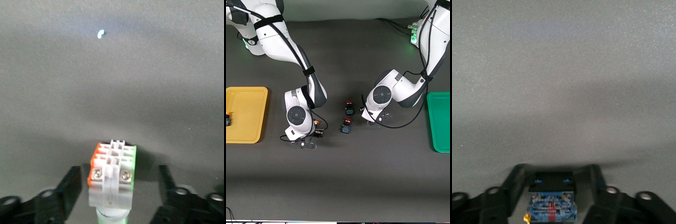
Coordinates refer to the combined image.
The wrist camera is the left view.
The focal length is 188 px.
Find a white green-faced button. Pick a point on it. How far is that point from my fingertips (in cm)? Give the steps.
Where the fingertips would meet: pixel (120, 182), depth ≈ 16.4 cm
White green-faced button: pixel (112, 172), depth ≈ 11.8 cm
Ahead = object depth − fingertip depth = 11.8 − 16.4 = -4.6 cm
Right of the fingertips ≈ -0.2 cm
Down from the fingertips ≈ -2.4 cm
Straight-line distance = √(ahead² + right² + down²) = √((-4.6)² + (-0.2)² + (-2.4)²) = 5.2 cm
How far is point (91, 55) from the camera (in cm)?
12.7
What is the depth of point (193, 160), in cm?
15.2
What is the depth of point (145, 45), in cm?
12.3
